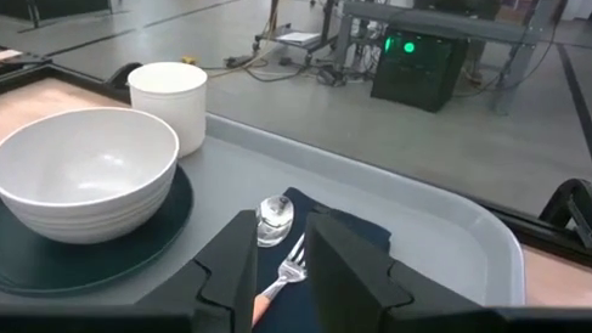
Measured along the approach axis, the fingertips are short of the spoon at (277,208) by 23.3 cm.
